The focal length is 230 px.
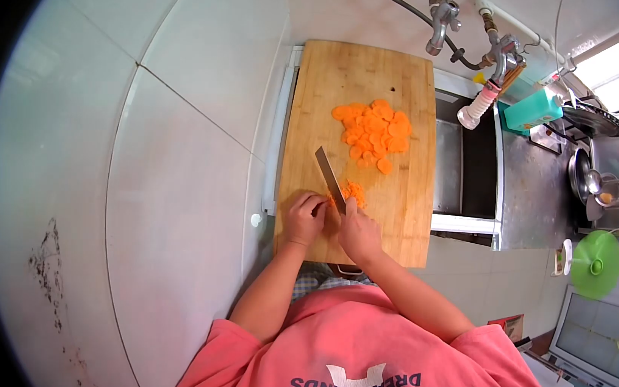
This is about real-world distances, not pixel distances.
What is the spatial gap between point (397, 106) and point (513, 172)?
1.413 ft

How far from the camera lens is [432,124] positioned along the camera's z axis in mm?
506

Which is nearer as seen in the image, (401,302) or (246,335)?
(246,335)

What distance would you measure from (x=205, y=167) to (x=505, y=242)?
0.791m

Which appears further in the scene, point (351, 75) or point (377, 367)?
point (351, 75)

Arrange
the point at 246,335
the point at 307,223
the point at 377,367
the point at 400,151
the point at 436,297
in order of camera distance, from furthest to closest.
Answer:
1. the point at 400,151
2. the point at 307,223
3. the point at 436,297
4. the point at 246,335
5. the point at 377,367

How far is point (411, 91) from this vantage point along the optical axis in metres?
0.519

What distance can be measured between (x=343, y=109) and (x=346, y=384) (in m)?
0.513

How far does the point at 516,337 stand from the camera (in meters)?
1.098

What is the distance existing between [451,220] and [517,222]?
0.267m

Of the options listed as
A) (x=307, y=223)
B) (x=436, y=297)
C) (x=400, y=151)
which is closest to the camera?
(x=436, y=297)

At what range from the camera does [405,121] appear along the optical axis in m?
0.505

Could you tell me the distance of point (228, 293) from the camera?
0.349 m

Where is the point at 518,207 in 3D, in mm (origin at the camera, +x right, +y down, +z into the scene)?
(639, 38, 500)

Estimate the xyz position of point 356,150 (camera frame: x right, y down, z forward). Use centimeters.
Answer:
(10.4, -9.7, 51.0)

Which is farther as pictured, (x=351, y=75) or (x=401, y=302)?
(x=351, y=75)

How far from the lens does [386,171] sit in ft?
1.653

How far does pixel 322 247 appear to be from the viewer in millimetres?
508

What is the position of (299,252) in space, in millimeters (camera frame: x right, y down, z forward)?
(-21, 111, 435)

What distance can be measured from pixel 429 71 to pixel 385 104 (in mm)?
201

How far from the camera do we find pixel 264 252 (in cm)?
56.9

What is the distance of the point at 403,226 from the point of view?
500mm

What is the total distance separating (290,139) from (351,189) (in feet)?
0.581
